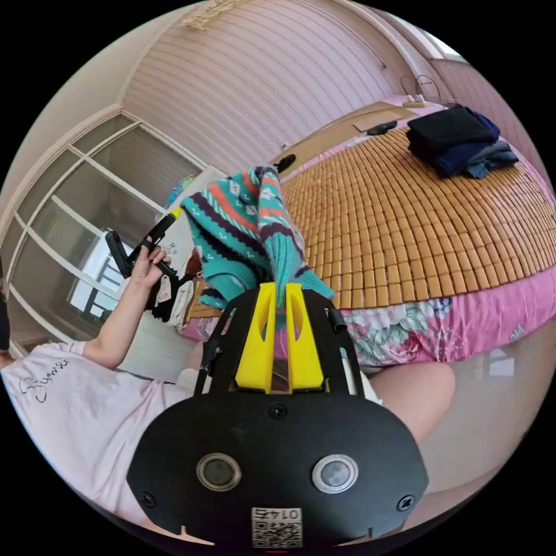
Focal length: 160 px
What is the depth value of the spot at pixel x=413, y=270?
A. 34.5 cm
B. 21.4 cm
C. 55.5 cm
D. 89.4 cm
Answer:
B
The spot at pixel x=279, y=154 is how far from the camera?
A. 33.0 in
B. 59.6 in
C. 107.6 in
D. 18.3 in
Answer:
B
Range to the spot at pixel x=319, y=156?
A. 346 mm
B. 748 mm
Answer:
B
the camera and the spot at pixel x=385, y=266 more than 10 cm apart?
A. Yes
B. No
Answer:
A
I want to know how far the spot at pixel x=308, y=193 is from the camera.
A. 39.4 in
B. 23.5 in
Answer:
B
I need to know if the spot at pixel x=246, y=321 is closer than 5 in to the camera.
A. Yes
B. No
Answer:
A
